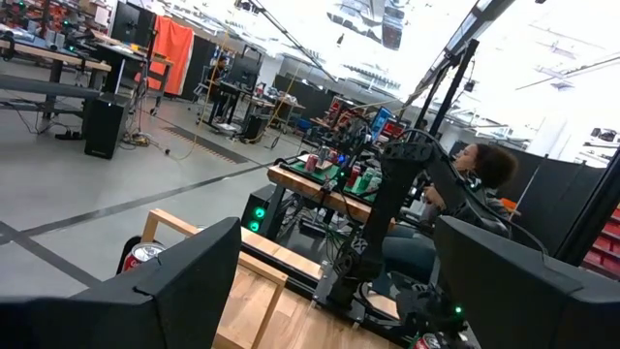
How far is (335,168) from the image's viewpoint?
220.8 centimetres

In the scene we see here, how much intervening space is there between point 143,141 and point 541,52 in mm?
5353

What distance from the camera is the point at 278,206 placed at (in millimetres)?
2091

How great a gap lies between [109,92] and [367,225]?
12.563 feet

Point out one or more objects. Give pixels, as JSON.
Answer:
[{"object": "person", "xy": [495, 168]}]

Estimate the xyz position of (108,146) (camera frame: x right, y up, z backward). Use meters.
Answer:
(-2.100, 0.311, -3.206)

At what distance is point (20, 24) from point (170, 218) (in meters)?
3.794

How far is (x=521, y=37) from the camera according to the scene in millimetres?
4130

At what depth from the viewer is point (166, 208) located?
105.89 inches

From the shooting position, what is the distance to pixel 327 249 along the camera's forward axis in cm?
271.8

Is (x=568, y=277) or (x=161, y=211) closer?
(x=568, y=277)

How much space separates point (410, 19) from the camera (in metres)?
4.744

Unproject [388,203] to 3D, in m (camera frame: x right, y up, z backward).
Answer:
(0.169, -0.057, -0.690)

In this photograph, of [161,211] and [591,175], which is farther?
[591,175]

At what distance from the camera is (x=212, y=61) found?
5575 mm

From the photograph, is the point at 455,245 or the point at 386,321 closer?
the point at 455,245

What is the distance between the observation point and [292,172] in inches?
77.66

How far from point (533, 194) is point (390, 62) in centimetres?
289.5
